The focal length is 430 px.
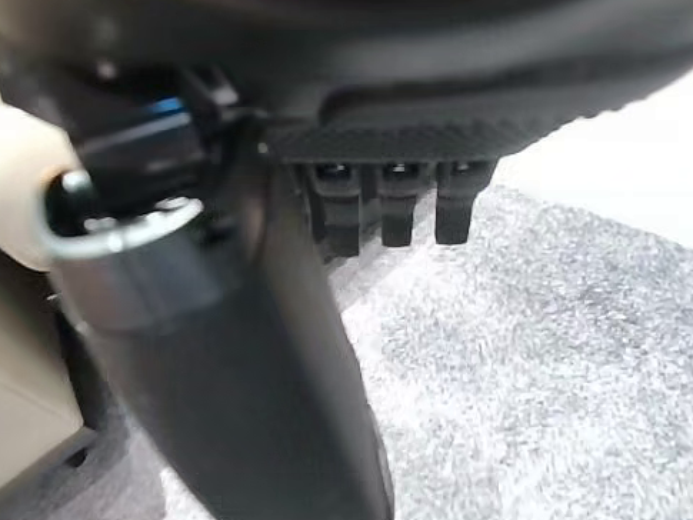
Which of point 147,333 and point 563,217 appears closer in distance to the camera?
point 147,333

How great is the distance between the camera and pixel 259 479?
0.257ft

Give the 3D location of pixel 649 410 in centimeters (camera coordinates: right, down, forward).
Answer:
(27.4, 13.7, 38.0)

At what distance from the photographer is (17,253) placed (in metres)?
0.388

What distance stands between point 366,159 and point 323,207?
46mm

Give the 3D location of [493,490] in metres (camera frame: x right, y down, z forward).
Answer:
(0.130, 0.205, 0.371)

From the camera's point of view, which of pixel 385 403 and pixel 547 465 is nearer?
pixel 547 465

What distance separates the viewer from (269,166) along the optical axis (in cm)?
6.9

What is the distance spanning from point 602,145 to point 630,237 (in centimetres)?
19.1

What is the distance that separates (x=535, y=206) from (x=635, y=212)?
0.116 meters

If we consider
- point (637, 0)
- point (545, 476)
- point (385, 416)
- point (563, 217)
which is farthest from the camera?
point (563, 217)

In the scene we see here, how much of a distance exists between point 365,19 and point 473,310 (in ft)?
1.584

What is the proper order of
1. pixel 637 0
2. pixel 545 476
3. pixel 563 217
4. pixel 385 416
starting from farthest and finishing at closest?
pixel 563 217, pixel 385 416, pixel 545 476, pixel 637 0

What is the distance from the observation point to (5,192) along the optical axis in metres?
0.364

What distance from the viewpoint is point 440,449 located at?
0.407 m

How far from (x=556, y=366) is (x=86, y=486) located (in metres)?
0.539

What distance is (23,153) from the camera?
1.208 ft

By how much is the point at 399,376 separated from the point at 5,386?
1.239 feet

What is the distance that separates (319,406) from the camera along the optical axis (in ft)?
0.263

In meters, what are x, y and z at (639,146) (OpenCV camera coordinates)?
(0.412, -0.160, 0.608)

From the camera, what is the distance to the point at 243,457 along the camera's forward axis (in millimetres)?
76

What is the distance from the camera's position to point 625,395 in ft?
1.292
